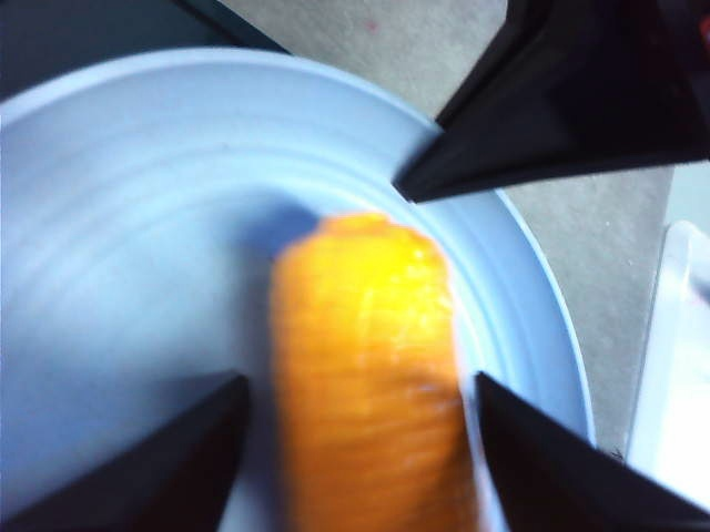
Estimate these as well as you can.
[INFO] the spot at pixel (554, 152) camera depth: 13 centimetres
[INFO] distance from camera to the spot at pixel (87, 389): 11 centimetres
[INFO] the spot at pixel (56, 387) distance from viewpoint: 11 centimetres
